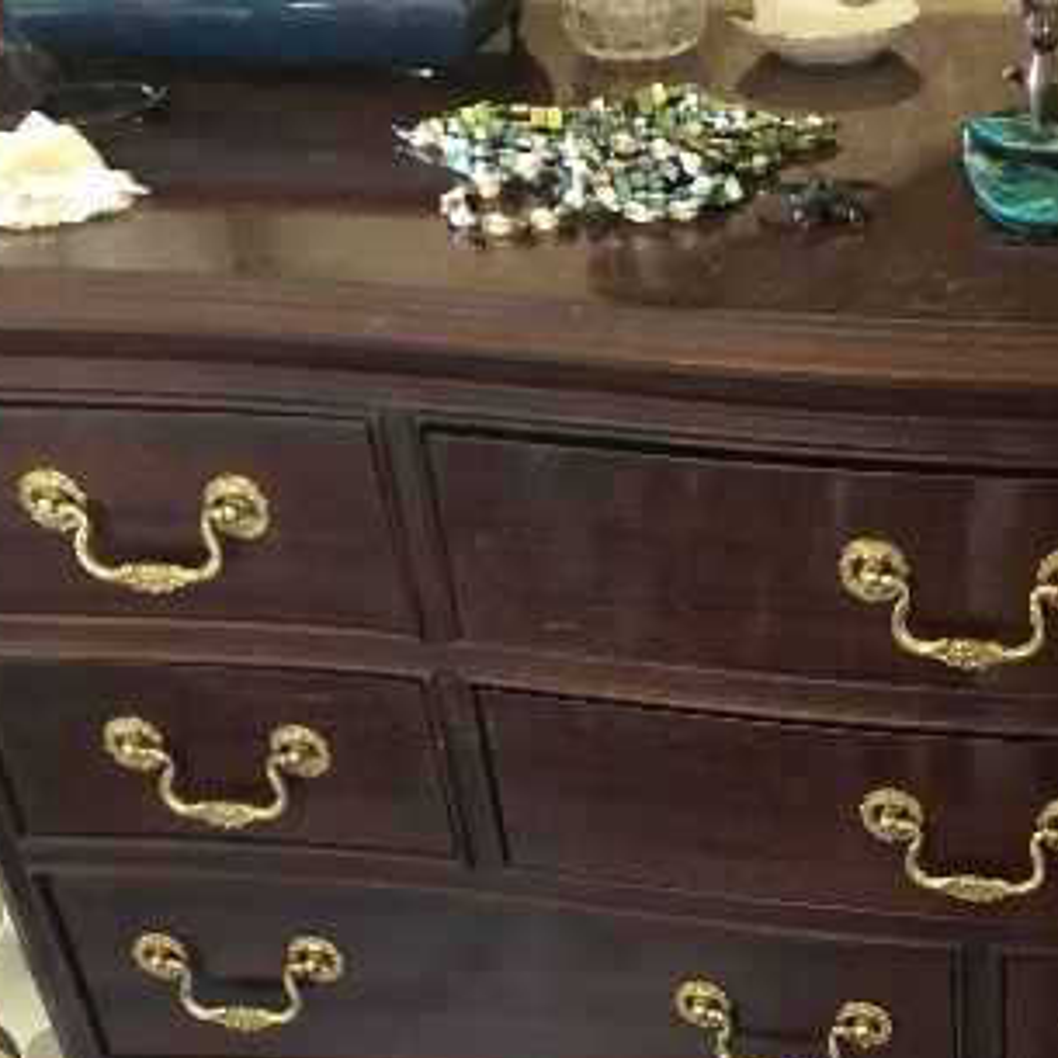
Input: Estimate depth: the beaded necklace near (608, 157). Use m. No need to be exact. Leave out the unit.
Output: 1.3
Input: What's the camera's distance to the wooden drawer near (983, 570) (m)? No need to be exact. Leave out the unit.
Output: 1.3
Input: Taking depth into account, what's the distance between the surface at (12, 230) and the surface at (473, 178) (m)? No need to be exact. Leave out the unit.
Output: 0.2
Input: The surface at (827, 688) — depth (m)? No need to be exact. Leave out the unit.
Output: 1.3
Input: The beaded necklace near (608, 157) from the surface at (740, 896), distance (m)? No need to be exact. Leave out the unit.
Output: 0.3
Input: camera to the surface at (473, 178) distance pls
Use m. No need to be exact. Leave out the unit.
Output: 1.3
